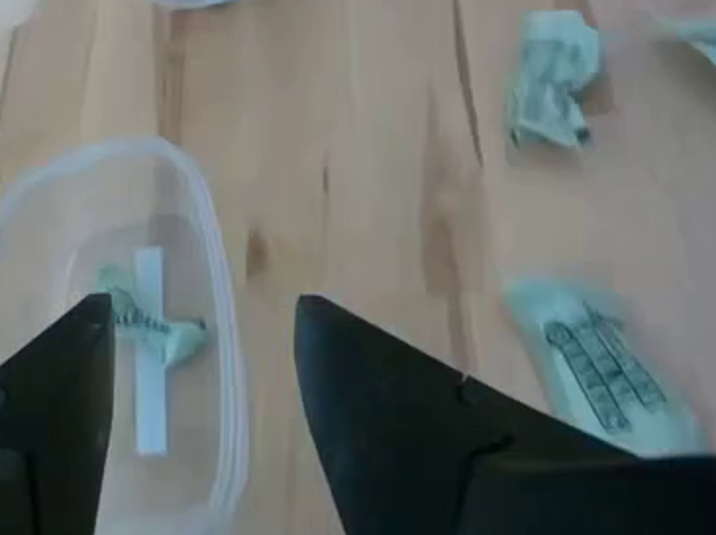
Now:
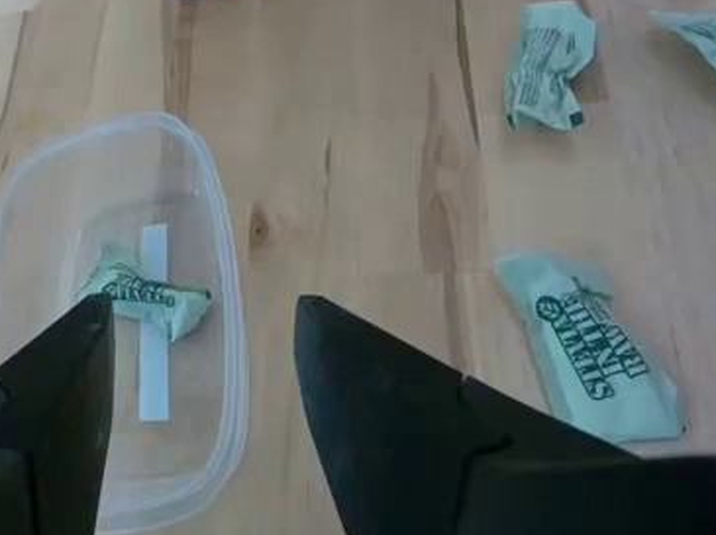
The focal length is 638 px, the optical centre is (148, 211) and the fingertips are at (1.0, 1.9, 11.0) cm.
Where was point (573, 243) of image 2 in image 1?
[583, 266]
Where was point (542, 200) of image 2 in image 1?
[549, 220]
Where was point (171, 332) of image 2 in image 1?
[166, 357]
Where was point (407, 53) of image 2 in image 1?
[404, 67]
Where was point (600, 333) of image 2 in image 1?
[612, 360]
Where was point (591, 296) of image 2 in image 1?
[603, 322]
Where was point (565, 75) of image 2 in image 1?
[570, 88]
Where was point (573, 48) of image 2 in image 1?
[578, 59]
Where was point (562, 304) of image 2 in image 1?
[571, 330]
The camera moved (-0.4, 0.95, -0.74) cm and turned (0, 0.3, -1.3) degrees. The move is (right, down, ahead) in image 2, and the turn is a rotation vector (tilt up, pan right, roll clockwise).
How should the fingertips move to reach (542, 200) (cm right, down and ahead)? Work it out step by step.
Match in image 1: (549, 220)
Lens distortion: small
Without the rotation = (549, 220) rotated by (0, -0.3, 1.3) degrees = (544, 229)
Shift in y = 229 - 200 = 29 px
Pixels from centre = 229 - 211 = 18 px
Depth = (focal length × move down - pixels from centre × move ahead) / shift = (638 × 0.95 - 18 × (-0.74)) / 29 = (606.1 - (-13.32)) / 29 = 619.42 / 29 = 21.4 cm
Right of the camera ≈ 13.4 cm
Down from the camera ≈ -0.4 cm
From the fingertips = (right, down, depth) - fingertips = (13.4, -0.4, 21.4) - (1.0, 1.9, 11.0) = (12.4, -2.3, 10.4) cm
Between the fingers? no
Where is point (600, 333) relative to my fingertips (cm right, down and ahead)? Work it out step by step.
Match in image 1: (612, 360)
Lens distortion: small
Without the rotation = (612, 360) rotated by (0, -0.3, 1.3) degrees = (603, 370)
Shift in y = 370 - 333 = 37 px
Pixels from centre = 370 - 211 = 159 px
Depth = (focal length × move down - pixels from centre × move ahead) / shift = (638 × 0.95 - 159 × (-0.74)) / 37 = (606.1 - (-117.66)) / 37 = 723.76 / 37 = 19.6 cm
Right of the camera ≈ 14.1 cm
Down from the camera ≈ 3.8 cm
From the fingertips = (right, down, depth) - fingertips = (14.1, 3.8, 19.6) - (1.0, 1.9, 11.0) = (13.1, 1.9, 8.6) cm
Between the fingers? no
